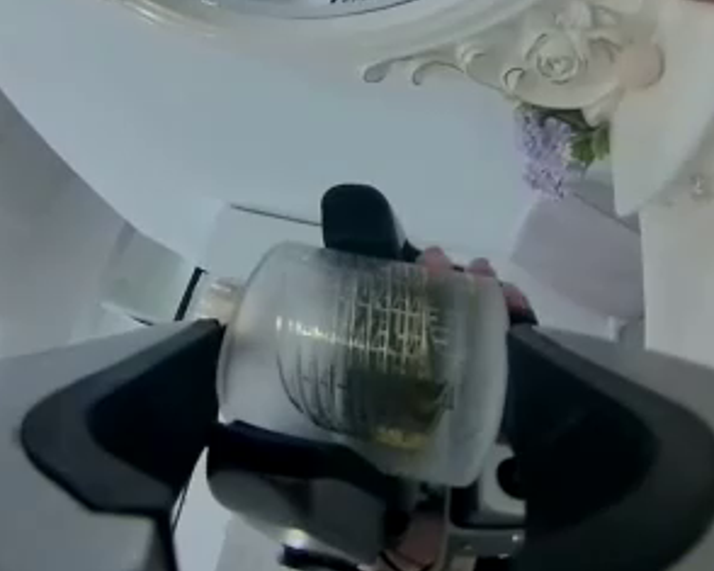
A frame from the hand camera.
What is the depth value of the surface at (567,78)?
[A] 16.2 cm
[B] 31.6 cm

B

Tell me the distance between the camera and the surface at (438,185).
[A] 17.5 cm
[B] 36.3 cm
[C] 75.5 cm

C

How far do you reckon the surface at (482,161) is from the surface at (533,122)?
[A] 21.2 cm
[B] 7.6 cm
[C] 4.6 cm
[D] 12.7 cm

A

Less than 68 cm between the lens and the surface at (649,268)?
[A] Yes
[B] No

A

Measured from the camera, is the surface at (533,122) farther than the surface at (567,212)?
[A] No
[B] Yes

A

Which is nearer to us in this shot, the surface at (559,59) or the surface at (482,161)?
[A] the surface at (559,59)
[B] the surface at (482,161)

A

